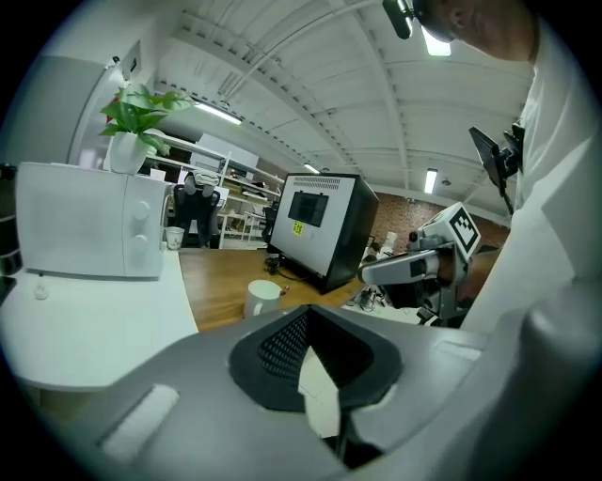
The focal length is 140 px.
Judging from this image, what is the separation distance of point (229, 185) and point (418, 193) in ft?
16.652

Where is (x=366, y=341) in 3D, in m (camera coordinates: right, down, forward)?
(0.031, 0.051, 0.057)

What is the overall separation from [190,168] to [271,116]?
198.4 centimetres

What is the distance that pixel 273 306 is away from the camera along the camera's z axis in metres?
0.303

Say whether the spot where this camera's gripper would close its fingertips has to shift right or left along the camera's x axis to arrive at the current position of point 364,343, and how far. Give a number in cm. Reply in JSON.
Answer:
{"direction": "right", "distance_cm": 2.2}

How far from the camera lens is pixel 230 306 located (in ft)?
1.123

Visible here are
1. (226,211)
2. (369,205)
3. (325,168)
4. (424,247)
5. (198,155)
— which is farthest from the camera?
(325,168)

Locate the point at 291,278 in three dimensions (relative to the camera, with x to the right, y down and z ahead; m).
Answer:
(-0.057, 0.180, 0.619)

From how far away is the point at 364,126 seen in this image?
2.094 meters

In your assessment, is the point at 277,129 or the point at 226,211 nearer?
the point at 226,211

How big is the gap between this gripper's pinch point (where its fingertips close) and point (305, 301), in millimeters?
409

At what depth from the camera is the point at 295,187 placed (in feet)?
2.244

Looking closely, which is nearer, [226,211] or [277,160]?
[226,211]

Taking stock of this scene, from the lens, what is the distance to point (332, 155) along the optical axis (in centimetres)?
358.6

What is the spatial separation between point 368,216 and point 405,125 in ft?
8.007

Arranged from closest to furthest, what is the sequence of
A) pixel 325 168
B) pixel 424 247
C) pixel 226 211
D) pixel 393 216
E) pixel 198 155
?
pixel 424 247, pixel 226 211, pixel 198 155, pixel 393 216, pixel 325 168

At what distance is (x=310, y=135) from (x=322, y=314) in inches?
149.17

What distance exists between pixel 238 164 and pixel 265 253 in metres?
3.097

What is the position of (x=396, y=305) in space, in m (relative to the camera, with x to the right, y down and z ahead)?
(0.146, 0.107, 0.189)

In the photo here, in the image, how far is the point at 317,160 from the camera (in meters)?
4.161

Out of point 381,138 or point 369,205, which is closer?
point 369,205

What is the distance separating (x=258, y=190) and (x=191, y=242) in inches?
101.60

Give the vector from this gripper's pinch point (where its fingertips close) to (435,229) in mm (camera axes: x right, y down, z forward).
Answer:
(186, -66, 56)

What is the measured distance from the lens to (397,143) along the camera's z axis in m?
1.995

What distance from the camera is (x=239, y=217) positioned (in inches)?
126.54

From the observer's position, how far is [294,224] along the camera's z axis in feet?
2.190

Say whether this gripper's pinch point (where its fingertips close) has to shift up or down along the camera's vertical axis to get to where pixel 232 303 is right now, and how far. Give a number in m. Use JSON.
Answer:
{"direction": "down", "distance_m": 0.132}
